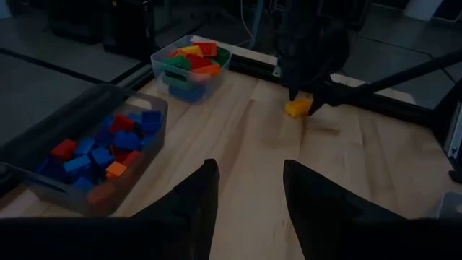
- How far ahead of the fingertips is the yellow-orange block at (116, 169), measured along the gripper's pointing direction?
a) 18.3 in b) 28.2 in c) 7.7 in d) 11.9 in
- c
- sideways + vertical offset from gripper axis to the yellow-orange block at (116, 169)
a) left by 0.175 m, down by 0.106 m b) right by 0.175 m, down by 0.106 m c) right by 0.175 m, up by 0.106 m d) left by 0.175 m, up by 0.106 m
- a
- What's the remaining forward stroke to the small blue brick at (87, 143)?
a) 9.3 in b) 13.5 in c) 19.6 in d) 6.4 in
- a
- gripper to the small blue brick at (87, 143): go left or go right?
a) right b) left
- b
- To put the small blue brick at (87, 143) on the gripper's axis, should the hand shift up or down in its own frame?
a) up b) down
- b
